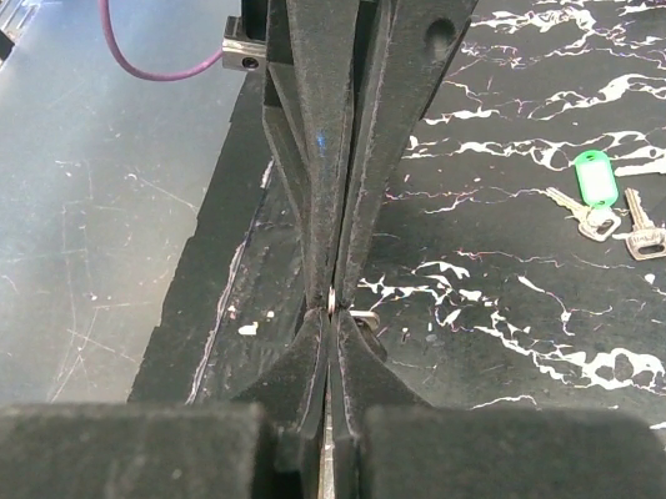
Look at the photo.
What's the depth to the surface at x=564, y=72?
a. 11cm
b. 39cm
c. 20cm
b. 39cm
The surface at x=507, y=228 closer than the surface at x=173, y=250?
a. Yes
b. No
a. Yes
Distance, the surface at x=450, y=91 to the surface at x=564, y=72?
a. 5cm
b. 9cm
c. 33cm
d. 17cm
b. 9cm
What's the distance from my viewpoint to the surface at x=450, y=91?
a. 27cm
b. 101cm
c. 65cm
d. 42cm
d. 42cm
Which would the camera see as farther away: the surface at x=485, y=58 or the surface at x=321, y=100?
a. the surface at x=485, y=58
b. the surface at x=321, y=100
a. the surface at x=485, y=58
